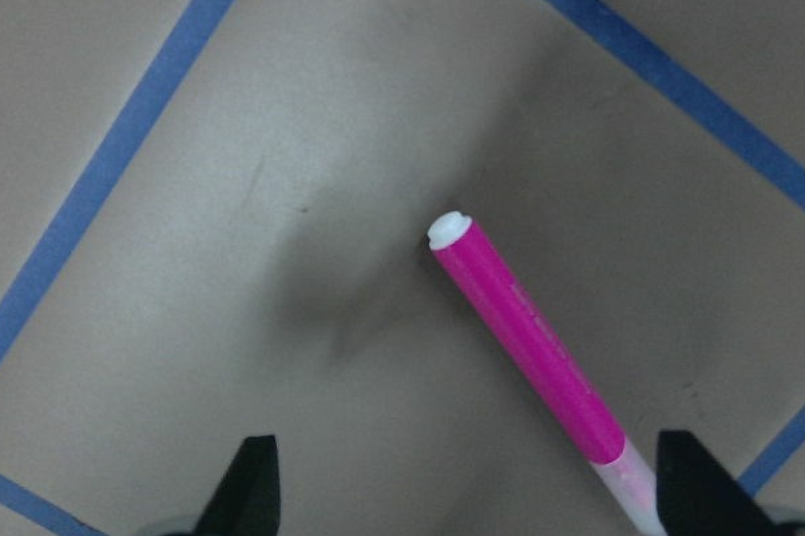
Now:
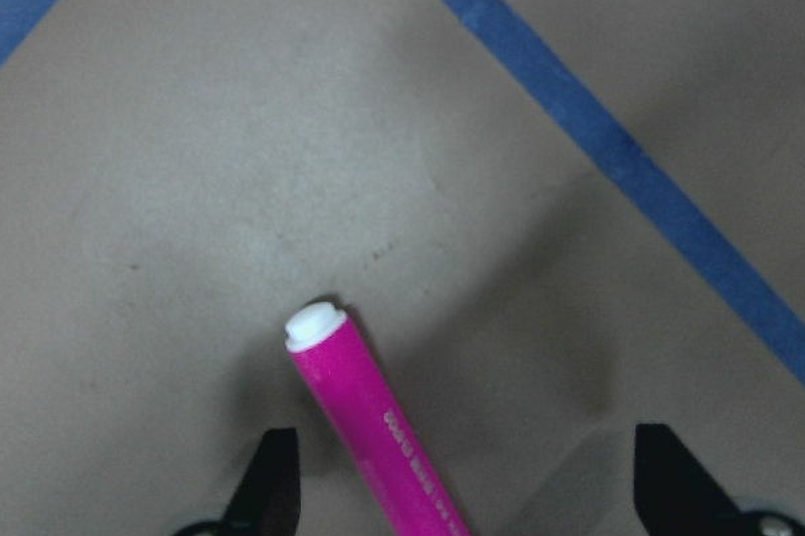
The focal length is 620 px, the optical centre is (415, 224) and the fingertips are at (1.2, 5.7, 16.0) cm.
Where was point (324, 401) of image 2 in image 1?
[463, 286]
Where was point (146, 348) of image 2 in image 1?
[319, 268]
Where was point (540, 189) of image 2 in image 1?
[599, 99]
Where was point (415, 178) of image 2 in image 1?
[506, 108]
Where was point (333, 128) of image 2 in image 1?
[441, 80]
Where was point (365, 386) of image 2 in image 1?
[494, 269]
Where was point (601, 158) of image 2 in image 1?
[640, 69]
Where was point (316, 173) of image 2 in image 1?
[432, 116]
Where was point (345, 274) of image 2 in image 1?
[464, 189]
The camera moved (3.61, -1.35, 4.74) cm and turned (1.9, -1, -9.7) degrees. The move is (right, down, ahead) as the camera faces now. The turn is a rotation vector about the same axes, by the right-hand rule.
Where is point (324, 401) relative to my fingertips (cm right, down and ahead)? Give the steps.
Same point in image 1: (463, 286)
Lens distortion: small
Corrected for the turn = (463, 286) rotated by (-1.9, 1, 9.7) degrees = (461, 315)
Shift in x = 461 − 324 = 137 px
Pixels from centre = 461 − 415 = 46 px
Depth = (focal length × move right − pixels from centre × move ahead) ÷ shift = (620 × 3.61 − 46 × 4.74) ÷ 137 = (2238.2 − 218.04) ÷ 137 = 2020.16 ÷ 137 = 14.7 cm
Right of the camera = (x − centre x) × depth ÷ focal length = (324 − 415) × 14.7 ÷ 620 = -2.2 cm
Down from the camera = (y − centre y) × depth ÷ focal length = (401 − 224) × 14.7 ÷ 620 = 4.2 cm
Offset = (right, down, depth) − fingertips = (-2.2, 4.2, 14.7) − (1.2, 5.7, 16.0) = (-3.4, -1.5, -1.3) cm
Between the fingers? maybe
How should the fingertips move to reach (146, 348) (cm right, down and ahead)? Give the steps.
Same point in image 1: (319, 268)
Lens distortion: small
Corrected for the turn = (319, 268) rotated by (-1.9, 1, 9.7) degrees = (322, 273)
Shift in x = 322 − 146 = 176 px
Pixels from centre = 322 − 415 = -93 px
Depth = (focal length × move right − pixels from centre × move ahead) ÷ shift = (620 × 3.61 − (-93) × 4.74) ÷ 176 = (2238.2 − (-440.82)) ÷ 176 = 2679.02 ÷ 176 = 15.2 cm
Right of the camera = (x − centre x) × depth ÷ focal length = (146 − 415) × 15.2 ÷ 620 = -6.6 cm
Down from the camera = (y − centre y) × depth ÷ focal length = (348 − 224) × 15.2 ÷ 620 = 3.0 cm
Offset = (right, down, depth) − fingertips = (-6.6, 3.0, 15.2) − (1.2, 5.7, 16.0) = (-7.8, -2.7, -0.8) cm
Between the fingers? no
